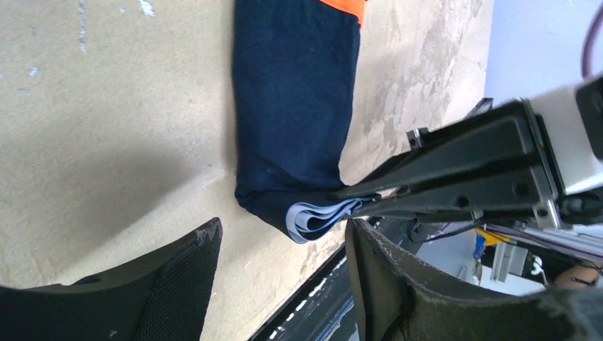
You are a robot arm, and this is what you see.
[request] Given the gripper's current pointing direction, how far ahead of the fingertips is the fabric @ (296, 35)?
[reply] 12 centimeters
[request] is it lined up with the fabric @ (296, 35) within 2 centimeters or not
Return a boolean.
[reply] false
